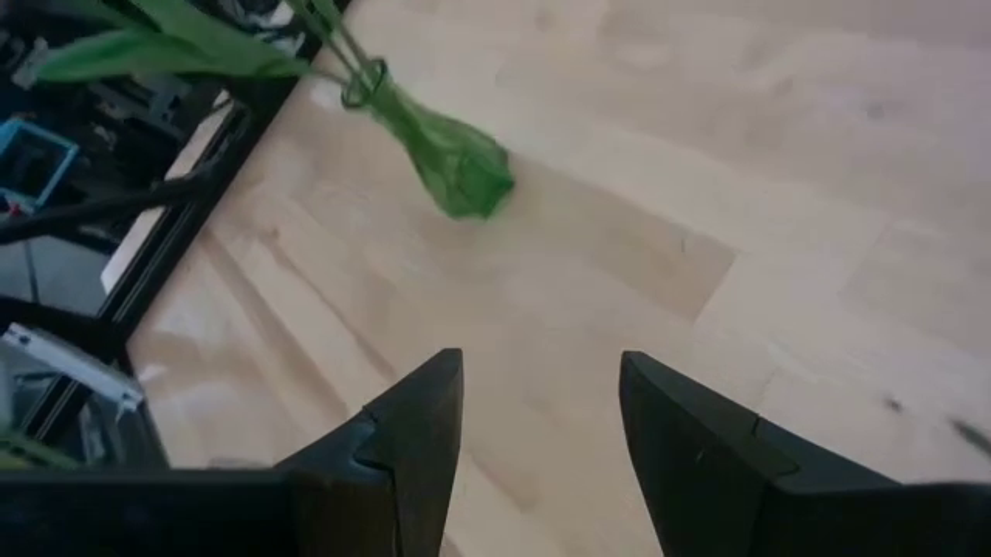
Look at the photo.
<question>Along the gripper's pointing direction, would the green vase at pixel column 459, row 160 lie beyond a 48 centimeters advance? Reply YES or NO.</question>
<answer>NO.</answer>
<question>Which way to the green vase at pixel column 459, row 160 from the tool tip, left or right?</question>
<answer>The green vase at pixel column 459, row 160? left.</answer>
